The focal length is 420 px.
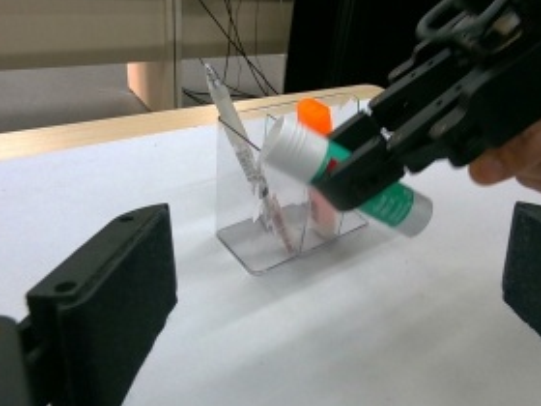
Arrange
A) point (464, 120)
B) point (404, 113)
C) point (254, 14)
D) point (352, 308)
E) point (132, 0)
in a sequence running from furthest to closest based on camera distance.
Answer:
point (254, 14), point (132, 0), point (352, 308), point (404, 113), point (464, 120)

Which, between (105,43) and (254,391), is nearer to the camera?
(254,391)

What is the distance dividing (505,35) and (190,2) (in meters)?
1.665

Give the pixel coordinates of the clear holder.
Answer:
[284, 240]

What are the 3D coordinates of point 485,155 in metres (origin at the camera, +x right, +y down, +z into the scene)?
(0.097, -0.021, 0.181)

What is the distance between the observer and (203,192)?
1.287 feet

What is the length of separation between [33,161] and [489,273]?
1.371ft

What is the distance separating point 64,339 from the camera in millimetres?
68

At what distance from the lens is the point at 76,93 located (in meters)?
2.202

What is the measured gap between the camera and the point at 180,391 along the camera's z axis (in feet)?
0.771

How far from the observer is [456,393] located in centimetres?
24.3

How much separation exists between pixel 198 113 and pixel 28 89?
199.0cm

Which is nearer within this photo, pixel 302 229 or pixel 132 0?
pixel 302 229

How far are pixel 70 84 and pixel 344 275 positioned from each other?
2368mm

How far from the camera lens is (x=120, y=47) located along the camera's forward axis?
1617mm

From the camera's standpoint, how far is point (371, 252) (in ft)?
1.125

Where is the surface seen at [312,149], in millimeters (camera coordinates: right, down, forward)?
(21, -26, 203)

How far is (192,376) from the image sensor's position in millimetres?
242
